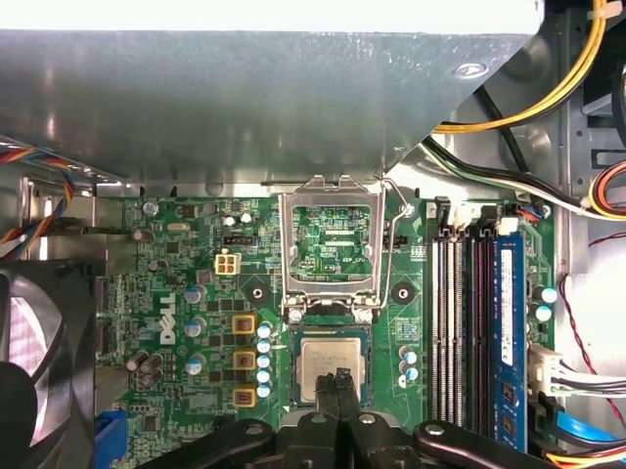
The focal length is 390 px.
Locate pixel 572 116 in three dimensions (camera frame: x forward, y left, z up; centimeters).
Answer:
(21.0, -14.2, 6.7)

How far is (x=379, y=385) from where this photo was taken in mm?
201

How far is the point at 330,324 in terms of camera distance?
200 millimetres

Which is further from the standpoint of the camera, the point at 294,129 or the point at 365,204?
the point at 365,204

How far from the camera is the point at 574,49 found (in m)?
0.21

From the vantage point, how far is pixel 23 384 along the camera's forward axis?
4.46 inches

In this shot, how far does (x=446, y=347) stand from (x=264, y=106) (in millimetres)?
156

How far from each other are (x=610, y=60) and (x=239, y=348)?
9.28 inches

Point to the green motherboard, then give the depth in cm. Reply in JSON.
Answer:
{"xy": [197, 294], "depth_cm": 19.2}

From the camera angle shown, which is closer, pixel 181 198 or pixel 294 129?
pixel 294 129

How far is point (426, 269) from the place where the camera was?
7.97 inches

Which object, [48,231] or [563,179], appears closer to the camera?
[48,231]

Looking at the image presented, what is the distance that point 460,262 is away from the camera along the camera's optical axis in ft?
0.66

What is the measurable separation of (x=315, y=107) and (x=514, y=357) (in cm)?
15.0

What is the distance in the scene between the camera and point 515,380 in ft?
0.57

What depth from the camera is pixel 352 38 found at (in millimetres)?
63

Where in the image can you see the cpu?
(330, 369)

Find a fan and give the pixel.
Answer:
(29, 362)

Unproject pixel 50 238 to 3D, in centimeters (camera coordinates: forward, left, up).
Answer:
(16.8, 11.5, 0.0)

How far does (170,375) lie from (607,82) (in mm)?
268
